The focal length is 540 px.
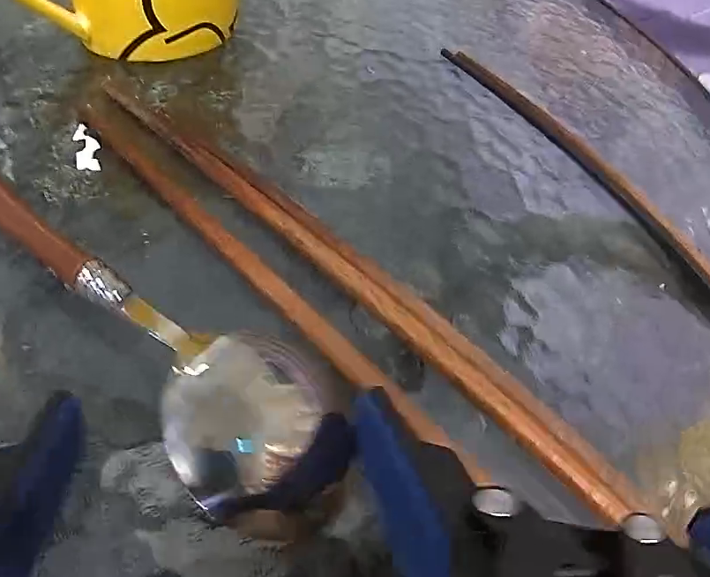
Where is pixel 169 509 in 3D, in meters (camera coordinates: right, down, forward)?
(-0.040, 0.051, 0.111)

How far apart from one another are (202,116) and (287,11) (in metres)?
0.110

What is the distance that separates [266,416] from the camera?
0.111 m

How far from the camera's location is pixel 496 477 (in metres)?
0.133

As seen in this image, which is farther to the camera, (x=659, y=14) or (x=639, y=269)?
(x=659, y=14)

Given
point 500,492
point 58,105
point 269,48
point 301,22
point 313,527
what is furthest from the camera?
point 301,22

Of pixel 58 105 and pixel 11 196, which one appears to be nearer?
pixel 11 196

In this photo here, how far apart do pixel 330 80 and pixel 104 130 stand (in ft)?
0.331

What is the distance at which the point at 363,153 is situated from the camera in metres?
0.199

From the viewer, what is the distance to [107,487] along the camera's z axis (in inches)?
4.34

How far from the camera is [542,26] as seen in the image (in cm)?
32.7

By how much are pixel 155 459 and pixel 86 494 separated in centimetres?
1.9

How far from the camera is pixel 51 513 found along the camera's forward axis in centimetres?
8.1

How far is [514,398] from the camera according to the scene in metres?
0.143

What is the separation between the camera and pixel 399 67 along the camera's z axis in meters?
0.246

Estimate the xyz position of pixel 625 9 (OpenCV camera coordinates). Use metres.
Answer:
(0.373, -0.339, 0.569)

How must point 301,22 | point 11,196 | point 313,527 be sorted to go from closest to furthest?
1. point 313,527
2. point 11,196
3. point 301,22

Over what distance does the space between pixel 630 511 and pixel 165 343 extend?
0.452 feet

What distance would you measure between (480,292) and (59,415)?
0.413ft

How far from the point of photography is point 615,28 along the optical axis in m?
0.367

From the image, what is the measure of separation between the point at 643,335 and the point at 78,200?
200 mm

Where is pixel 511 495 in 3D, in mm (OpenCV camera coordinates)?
(27, 34, 83)
